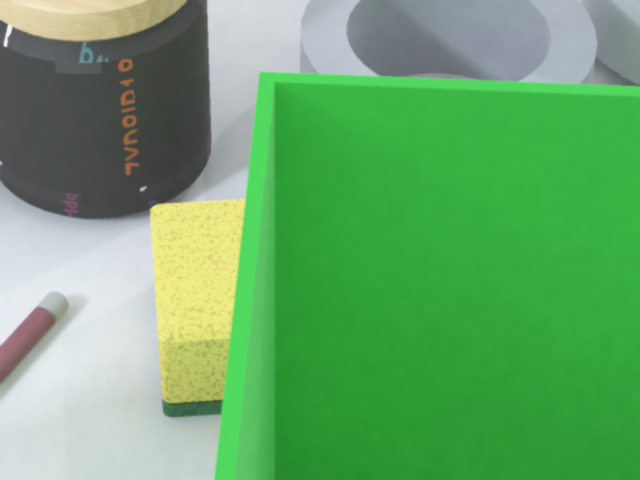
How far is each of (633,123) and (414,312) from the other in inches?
3.42

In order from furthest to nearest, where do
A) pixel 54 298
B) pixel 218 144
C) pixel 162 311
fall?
pixel 218 144, pixel 54 298, pixel 162 311

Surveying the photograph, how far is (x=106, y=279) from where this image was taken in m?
0.654

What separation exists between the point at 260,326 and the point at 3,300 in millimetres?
226

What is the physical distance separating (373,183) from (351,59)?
19.6 cm

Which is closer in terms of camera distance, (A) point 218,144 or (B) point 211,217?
(B) point 211,217

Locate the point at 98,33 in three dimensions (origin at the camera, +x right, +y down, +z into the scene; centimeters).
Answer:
(-7.4, -6.9, 61.8)

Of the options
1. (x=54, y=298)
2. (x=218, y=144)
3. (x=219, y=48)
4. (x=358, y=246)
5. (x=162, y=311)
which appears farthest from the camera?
(x=219, y=48)

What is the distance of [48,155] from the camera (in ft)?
2.139

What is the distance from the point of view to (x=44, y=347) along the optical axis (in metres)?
0.629

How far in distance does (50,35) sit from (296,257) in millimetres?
162

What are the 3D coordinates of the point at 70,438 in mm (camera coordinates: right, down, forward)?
(-81, 64, 598)

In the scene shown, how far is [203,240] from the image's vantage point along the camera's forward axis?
613mm

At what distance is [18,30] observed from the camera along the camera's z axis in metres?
0.626

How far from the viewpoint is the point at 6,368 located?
612 millimetres

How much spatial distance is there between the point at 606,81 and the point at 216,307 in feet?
0.756

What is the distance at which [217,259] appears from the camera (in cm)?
60.7

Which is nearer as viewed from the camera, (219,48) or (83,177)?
(83,177)

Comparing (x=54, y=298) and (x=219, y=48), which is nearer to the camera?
(x=54, y=298)

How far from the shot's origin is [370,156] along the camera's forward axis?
0.477 meters

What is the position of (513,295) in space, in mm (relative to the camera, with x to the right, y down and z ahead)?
(53, 15, 508)

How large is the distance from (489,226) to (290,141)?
0.059 metres

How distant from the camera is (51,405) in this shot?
1.998 feet
